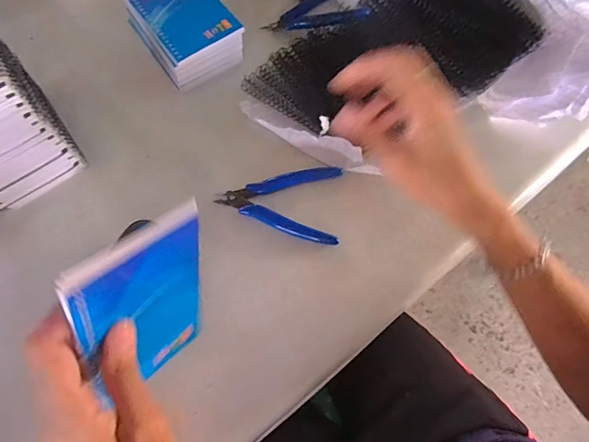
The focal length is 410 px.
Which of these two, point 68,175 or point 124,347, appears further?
point 68,175

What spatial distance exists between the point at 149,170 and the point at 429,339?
40.9 cm

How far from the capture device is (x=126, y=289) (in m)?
0.22

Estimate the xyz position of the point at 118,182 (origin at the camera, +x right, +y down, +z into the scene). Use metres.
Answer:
(-0.176, -0.038, 0.412)

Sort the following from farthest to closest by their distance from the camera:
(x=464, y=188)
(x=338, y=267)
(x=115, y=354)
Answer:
(x=338, y=267) > (x=464, y=188) > (x=115, y=354)

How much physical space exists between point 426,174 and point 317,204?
135mm

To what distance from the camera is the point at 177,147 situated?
17.06 inches

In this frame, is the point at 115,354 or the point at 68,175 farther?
the point at 68,175

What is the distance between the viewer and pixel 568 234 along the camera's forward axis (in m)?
1.18

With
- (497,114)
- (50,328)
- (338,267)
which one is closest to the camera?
(50,328)

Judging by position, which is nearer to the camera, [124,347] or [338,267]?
[124,347]

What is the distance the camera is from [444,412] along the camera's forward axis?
18.27 inches

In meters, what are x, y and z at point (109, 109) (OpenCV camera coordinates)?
(-0.199, -0.121, 0.444)

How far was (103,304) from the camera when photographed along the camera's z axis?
8.29 inches

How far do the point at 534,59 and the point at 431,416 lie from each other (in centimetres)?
39.1

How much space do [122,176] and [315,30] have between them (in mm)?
262

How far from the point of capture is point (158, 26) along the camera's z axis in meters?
0.43

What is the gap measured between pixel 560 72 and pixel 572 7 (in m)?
0.07

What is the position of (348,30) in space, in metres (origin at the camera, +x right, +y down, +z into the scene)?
(0.060, -0.212, 0.458)

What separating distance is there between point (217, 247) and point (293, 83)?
200mm

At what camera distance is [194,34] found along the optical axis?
426mm

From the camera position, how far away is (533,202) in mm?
1228

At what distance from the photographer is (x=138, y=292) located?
235 mm
